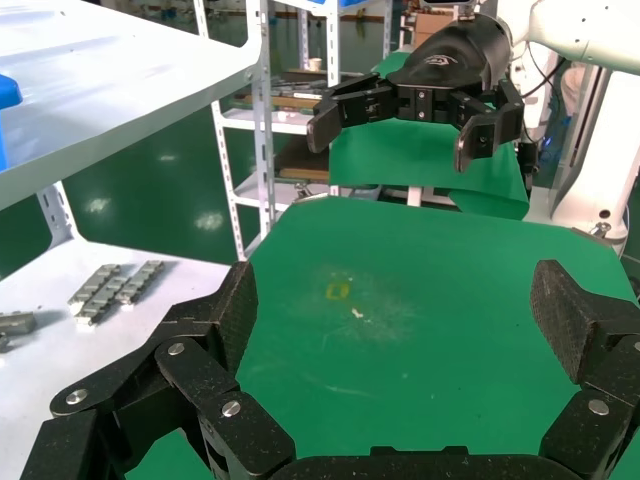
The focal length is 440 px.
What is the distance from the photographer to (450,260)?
715mm

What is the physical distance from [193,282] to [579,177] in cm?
177.3

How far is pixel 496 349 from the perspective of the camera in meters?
0.547

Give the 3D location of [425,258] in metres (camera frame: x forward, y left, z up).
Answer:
(0.718, -0.178, -0.031)

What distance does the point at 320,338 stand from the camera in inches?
22.27

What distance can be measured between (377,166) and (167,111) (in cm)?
116.6

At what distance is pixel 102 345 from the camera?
2.308ft

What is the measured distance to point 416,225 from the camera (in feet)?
2.634

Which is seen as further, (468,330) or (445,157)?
(445,157)

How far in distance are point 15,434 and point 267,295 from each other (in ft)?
1.143

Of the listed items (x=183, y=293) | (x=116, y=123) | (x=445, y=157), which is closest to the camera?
(x=116, y=123)

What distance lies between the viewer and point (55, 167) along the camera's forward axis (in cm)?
36.5

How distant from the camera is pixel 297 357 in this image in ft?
1.763

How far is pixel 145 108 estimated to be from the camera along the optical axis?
1.509 feet

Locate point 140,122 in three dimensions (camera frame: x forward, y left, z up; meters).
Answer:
(0.441, 0.173, 0.114)

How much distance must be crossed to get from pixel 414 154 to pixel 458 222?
0.770 m

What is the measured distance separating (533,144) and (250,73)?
1417 mm

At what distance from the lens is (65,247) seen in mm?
944

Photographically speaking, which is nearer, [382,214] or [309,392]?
[309,392]

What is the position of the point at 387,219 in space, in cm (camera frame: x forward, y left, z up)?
(82.0, -13.0, 3.9)

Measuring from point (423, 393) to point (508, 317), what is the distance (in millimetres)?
195

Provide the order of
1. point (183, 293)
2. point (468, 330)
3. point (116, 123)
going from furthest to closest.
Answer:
point (183, 293) > point (468, 330) > point (116, 123)
